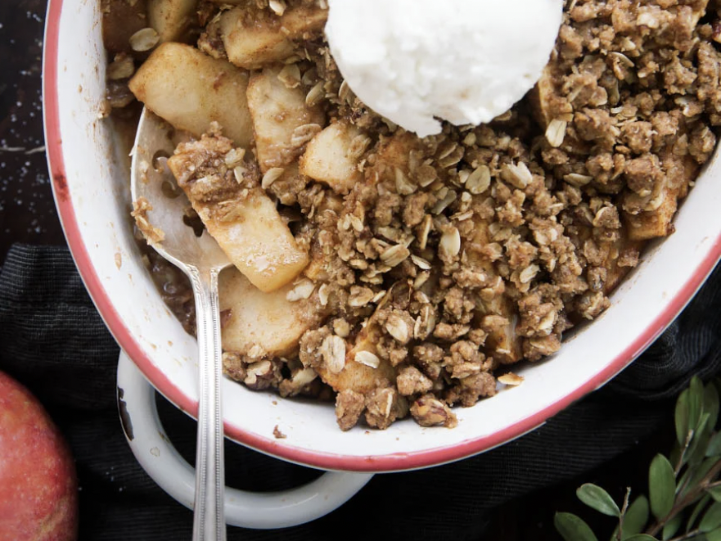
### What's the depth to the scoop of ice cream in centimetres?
45

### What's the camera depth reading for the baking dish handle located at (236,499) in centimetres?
49

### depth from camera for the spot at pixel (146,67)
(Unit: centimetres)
48

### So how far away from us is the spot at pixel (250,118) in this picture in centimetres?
48

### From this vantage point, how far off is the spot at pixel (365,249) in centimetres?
46

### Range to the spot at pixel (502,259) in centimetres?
47

